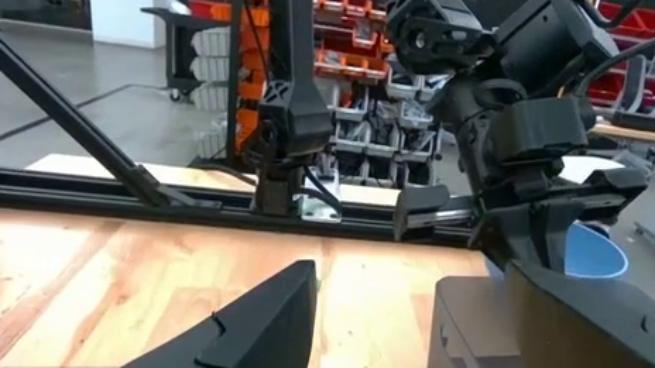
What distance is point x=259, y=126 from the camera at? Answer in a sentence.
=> The depth is 54.0 centimetres.
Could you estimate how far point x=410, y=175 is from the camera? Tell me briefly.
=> About 229.2 centimetres.
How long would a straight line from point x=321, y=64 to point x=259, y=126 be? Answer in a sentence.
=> My estimate is 167.0 centimetres.
